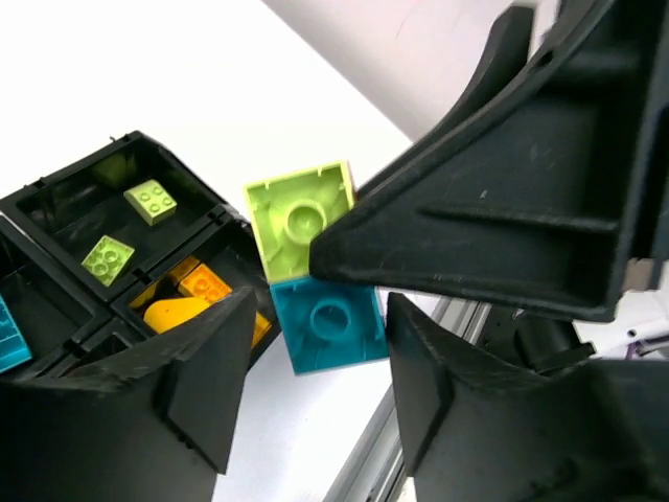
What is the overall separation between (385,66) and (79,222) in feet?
1.803

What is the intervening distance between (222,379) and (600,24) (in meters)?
0.128

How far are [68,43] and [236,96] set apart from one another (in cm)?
21.2

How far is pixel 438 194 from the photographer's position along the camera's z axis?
11.3cm

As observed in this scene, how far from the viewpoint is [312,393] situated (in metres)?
0.445

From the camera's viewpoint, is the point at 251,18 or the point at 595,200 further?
the point at 251,18

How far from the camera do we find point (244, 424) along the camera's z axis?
40.1 centimetres

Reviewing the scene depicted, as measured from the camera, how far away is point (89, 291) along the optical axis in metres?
0.321

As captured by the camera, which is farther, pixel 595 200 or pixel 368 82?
pixel 368 82

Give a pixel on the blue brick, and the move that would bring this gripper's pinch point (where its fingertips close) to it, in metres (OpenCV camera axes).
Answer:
[329,327], offset (0.005, 0.006, -0.019)

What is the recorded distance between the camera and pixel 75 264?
32.5 cm

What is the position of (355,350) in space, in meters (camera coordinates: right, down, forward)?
(0.007, 0.031, 0.131)

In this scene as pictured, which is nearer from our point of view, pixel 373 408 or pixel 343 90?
pixel 373 408

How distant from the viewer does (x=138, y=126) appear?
0.499 meters

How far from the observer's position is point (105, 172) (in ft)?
1.305

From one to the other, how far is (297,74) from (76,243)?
0.438m

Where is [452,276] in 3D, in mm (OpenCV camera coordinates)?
(33, 6, 116)

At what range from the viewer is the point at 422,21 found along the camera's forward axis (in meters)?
0.642
